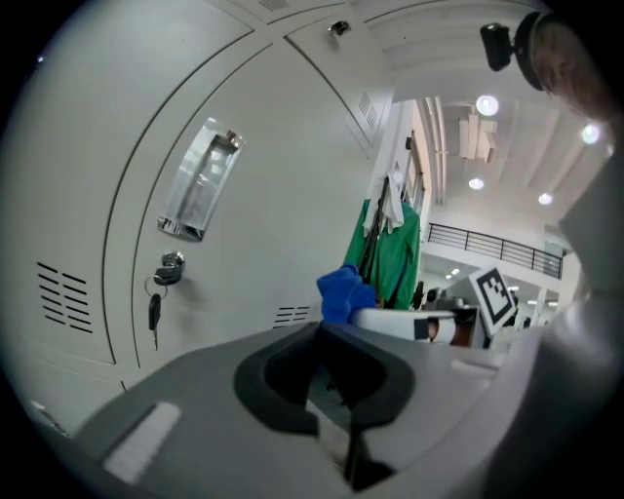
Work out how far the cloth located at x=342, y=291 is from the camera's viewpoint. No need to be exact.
about 123 mm
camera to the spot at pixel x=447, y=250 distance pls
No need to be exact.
about 4388 mm
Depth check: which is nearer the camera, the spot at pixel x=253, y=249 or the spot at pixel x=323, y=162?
the spot at pixel x=253, y=249
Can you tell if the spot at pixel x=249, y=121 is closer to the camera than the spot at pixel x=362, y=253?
yes
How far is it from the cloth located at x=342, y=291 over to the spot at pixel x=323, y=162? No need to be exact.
about 177 mm
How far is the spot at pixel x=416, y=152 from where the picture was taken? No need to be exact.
about 3288 mm
